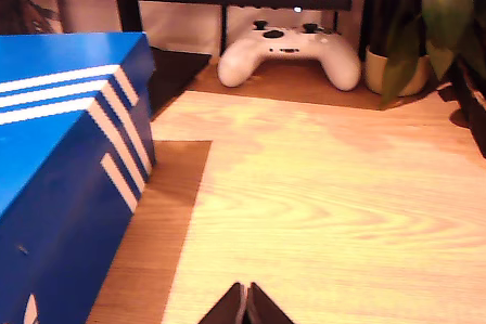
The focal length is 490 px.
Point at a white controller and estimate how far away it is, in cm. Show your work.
Location: (264, 43)
Opposite edges: (225, 52), (357, 57)
Size in the image = √((357 − 225)² + (57 − 52)²) = 132 px
True size ≈ 14.7 cm
Distance = focal length × true size / size in the image = 490 × 14.7 / 132 = 54.6 cm
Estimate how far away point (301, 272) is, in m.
0.318
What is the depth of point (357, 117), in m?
0.499
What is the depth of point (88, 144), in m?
0.274
